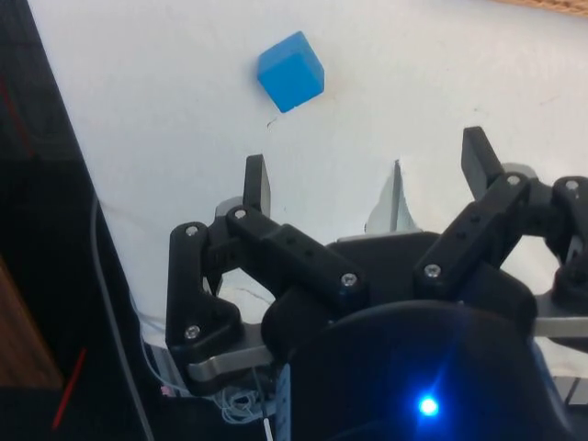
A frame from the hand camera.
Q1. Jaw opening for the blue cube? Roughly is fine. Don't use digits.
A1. Seven centimetres

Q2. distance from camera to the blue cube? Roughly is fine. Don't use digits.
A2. Fifty-four centimetres

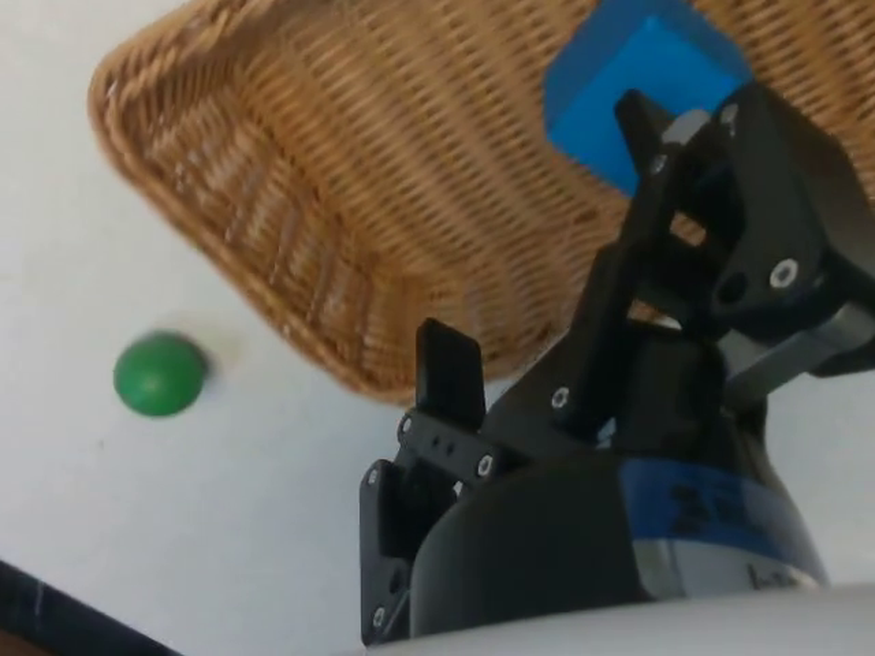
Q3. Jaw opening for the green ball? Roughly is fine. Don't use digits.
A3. Four centimetres

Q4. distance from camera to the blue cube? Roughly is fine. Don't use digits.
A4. Twenty-five centimetres

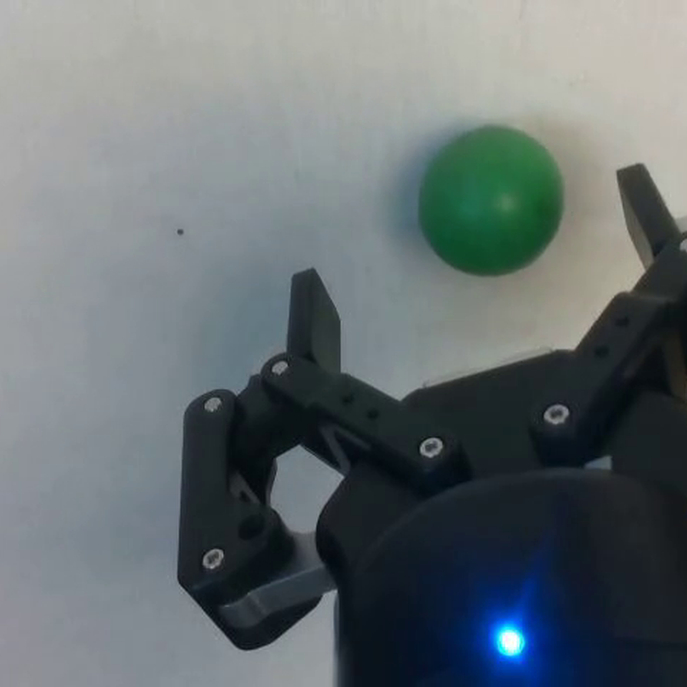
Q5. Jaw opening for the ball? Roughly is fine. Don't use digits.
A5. Four centimetres

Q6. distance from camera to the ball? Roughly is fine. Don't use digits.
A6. Twenty-four centimetres

